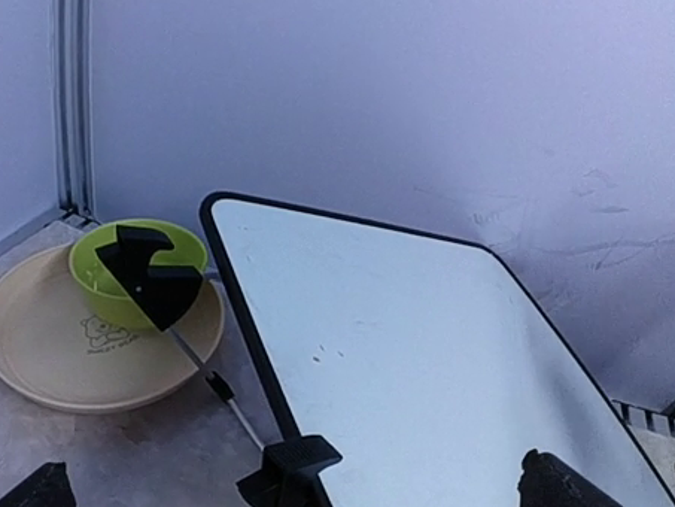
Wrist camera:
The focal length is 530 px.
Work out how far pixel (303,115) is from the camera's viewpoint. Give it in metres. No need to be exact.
It's roughly 0.46 m from the lens.
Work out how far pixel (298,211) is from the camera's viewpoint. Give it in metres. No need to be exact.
It's roughly 0.34 m from the lens.
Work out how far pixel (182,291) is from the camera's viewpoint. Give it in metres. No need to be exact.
It's roughly 0.29 m from the lens.
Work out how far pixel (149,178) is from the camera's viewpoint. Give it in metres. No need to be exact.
It's roughly 0.55 m from the lens.
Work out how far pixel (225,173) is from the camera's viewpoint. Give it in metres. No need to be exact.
It's roughly 0.52 m from the lens.
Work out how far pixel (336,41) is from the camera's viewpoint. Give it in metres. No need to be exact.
It's roughly 0.42 m from the lens.
